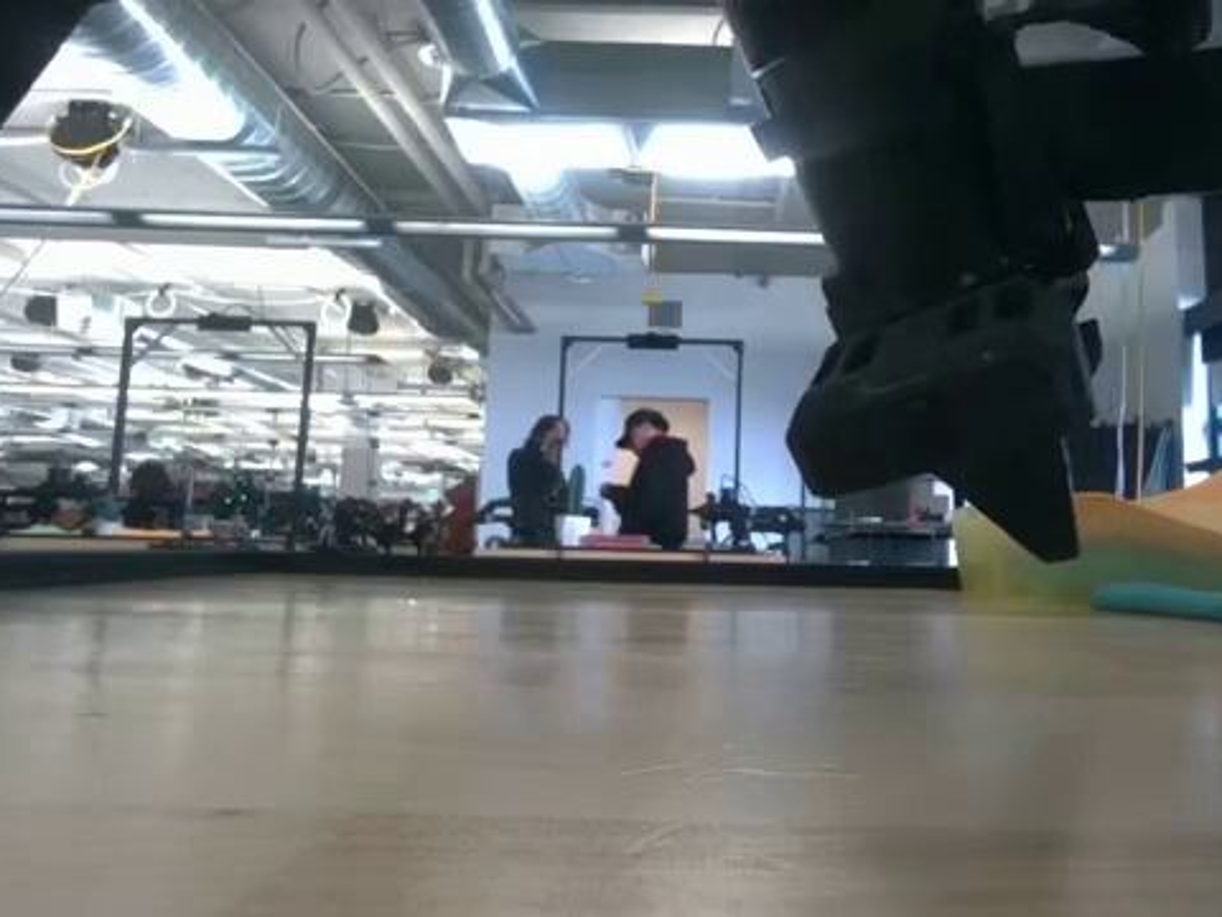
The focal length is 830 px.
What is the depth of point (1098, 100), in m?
0.178
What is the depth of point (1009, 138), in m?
0.182
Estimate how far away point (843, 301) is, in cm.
21.6
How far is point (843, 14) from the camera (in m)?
0.182
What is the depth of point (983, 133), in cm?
19.1
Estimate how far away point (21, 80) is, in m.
0.342
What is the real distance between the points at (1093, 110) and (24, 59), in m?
0.406
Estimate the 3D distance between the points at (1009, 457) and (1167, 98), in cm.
9.0
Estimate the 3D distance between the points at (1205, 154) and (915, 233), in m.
0.062
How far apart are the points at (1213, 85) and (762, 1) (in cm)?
9.8
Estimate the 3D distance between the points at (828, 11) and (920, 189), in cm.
4.4
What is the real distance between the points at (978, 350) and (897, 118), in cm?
7.6
